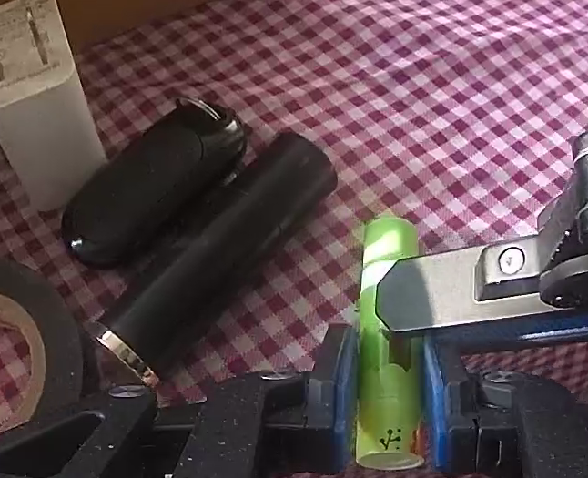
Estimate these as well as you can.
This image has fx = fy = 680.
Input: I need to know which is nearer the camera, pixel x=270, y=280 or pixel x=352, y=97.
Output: pixel x=270, y=280
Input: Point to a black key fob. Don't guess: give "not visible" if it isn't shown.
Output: x=157, y=187
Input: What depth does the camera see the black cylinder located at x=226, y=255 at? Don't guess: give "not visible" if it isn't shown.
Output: ~16.0 cm
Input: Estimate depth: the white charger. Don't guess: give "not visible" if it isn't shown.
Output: ~15.4 cm
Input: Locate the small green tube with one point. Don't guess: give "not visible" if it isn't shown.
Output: x=387, y=343
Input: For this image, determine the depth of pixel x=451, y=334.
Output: ~13.3 cm
